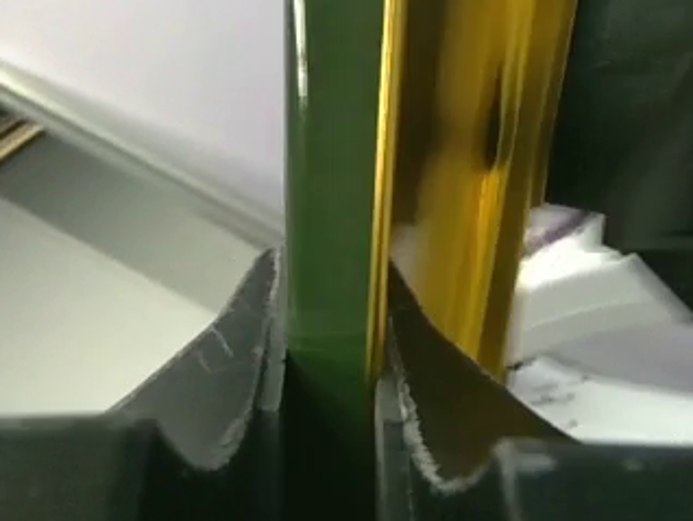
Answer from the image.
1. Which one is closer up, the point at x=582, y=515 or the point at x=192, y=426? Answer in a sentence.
It looks like the point at x=582, y=515 is nearer.
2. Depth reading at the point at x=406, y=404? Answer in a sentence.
It's 86 mm away.
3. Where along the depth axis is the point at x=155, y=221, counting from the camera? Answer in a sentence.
That's 3607 mm.
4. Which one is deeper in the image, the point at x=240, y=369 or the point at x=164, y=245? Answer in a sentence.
The point at x=164, y=245 lies farther out.
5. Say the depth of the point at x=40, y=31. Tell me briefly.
Around 888 mm.
